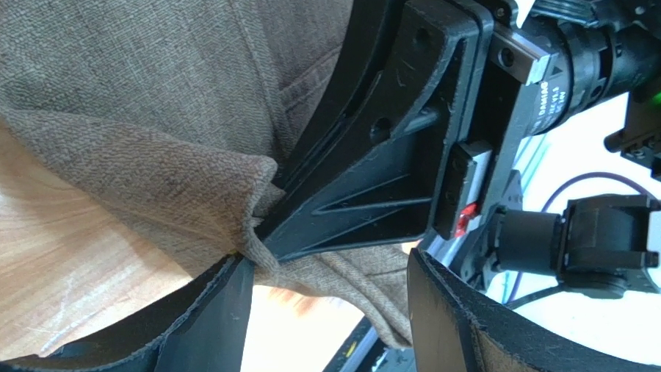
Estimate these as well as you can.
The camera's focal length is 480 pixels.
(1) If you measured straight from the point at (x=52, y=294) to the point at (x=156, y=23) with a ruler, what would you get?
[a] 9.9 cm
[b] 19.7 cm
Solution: [a] 9.9 cm
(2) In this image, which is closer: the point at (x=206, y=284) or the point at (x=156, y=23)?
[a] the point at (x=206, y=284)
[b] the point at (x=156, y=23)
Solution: [a] the point at (x=206, y=284)
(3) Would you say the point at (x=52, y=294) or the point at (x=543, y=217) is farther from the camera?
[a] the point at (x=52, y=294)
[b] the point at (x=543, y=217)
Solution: [b] the point at (x=543, y=217)
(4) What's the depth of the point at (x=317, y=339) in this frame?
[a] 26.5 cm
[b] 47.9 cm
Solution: [a] 26.5 cm
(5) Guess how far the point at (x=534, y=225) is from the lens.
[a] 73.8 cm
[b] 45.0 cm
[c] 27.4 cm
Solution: [b] 45.0 cm
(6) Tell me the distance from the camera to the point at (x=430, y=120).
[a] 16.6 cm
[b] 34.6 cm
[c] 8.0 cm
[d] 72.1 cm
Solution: [a] 16.6 cm
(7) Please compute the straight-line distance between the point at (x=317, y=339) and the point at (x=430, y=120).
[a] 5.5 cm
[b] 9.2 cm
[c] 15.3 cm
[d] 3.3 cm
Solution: [c] 15.3 cm
